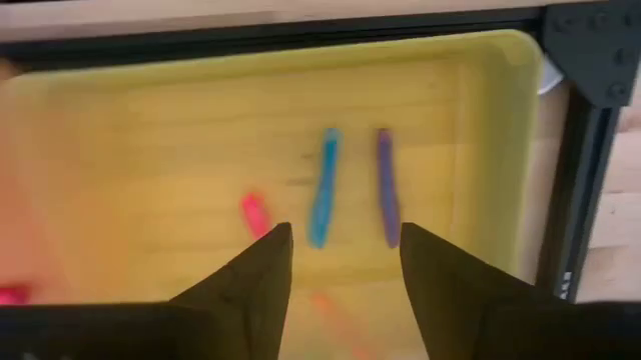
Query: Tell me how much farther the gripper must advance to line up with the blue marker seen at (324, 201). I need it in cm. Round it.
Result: To be level with the blue marker seen at (324, 201), the gripper must still advance 12 cm.
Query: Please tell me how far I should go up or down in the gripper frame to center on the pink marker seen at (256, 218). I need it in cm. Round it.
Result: For the arm to point straight at the pink marker seen at (256, 218), its up/down shift in the gripper's own frame is 5 cm down.
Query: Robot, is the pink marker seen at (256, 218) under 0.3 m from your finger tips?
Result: yes
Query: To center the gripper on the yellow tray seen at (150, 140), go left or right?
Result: To center on the yellow tray seen at (150, 140), the arm must translate left.
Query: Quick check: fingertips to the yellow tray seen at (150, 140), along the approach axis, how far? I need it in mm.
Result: Measured along the approach axis, the fingertips are short of the yellow tray seen at (150, 140) by 123 mm.
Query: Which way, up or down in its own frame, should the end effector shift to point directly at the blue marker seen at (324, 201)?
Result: To aim directly at the blue marker seen at (324, 201), the end effector must shift, in its own frame, down.
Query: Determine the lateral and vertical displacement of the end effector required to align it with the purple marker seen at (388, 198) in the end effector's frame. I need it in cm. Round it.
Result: In the gripper's own frame, pointing the fingers straight at the purple marker seen at (388, 198) calls for a shift of 4 cm right and 4 cm down.
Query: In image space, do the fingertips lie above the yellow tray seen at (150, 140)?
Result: No.
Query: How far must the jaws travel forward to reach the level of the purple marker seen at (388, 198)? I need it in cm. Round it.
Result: The along-axis distance from the fingertips to the purple marker seen at (388, 198) works out to 12 cm.
